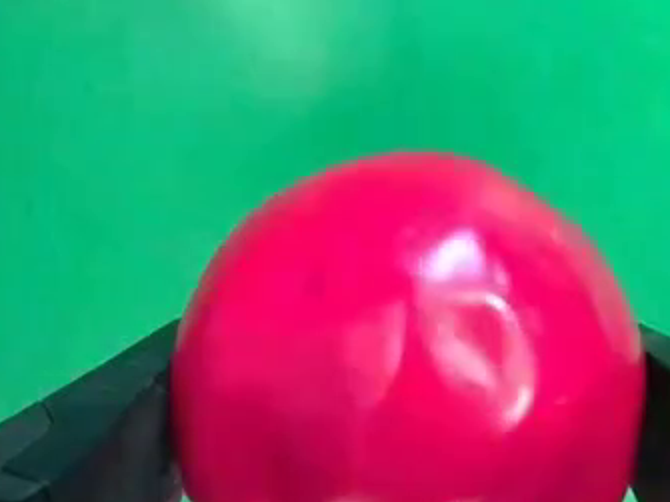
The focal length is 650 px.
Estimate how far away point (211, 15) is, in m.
0.216
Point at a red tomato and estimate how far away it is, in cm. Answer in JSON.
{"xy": [409, 365], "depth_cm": 8.2}
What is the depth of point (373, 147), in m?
0.222
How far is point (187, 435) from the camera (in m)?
0.089
